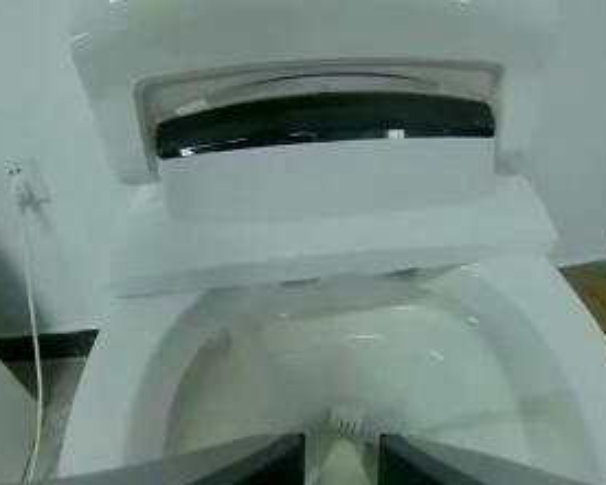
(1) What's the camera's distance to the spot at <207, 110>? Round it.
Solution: 27 cm
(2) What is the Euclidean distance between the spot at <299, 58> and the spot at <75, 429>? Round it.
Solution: 30 cm
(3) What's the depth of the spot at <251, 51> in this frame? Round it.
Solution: 23 cm
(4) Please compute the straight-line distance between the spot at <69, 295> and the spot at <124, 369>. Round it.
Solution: 53 cm
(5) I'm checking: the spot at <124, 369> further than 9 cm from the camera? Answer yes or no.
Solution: yes
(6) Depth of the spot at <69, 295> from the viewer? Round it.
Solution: 61 cm
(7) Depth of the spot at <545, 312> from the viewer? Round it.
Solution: 21 cm
